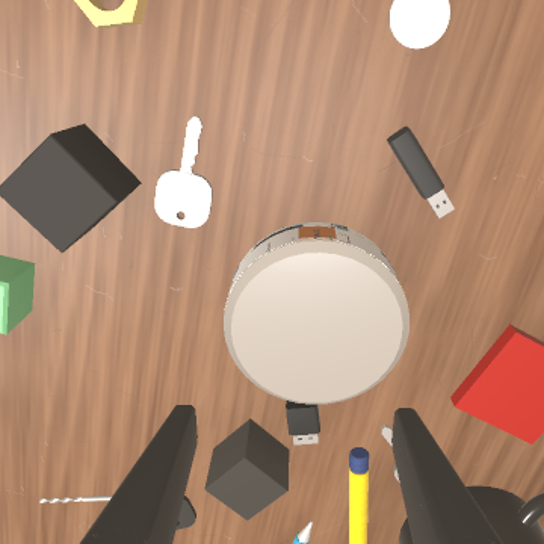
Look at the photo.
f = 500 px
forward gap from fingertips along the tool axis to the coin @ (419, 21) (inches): 4.0
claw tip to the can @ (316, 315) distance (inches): 2.8
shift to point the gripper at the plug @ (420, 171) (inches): right: 2.1, then up: 2.5
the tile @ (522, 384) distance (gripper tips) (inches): 6.4
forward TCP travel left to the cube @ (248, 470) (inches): 2.9
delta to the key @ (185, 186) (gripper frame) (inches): left: 2.0, then up: 2.1, then forward: 3.9
